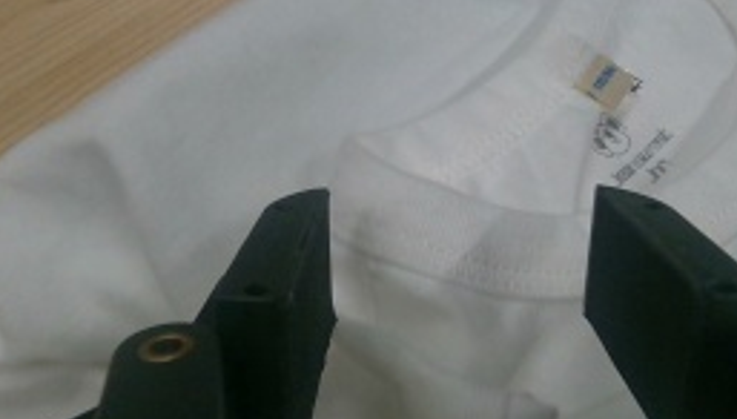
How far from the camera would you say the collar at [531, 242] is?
12.6 centimetres
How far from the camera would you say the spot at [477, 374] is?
10.9 centimetres
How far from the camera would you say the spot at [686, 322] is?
7.1 centimetres
